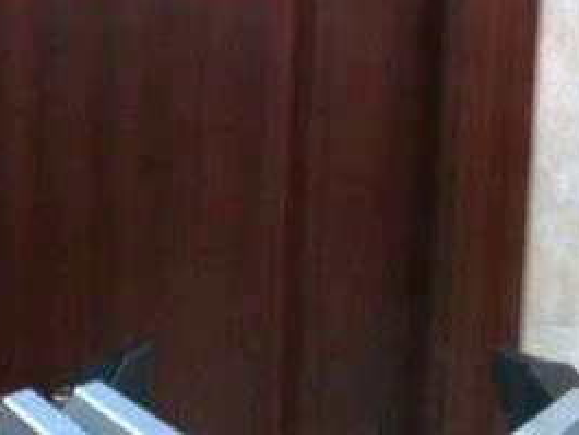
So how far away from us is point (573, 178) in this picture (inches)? Looks like 24.0 inches.
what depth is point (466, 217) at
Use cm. Estimated at 60.4 centimeters.
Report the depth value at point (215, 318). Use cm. About 75.5 centimeters.
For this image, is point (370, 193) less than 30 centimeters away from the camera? no
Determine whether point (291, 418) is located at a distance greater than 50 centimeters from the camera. yes
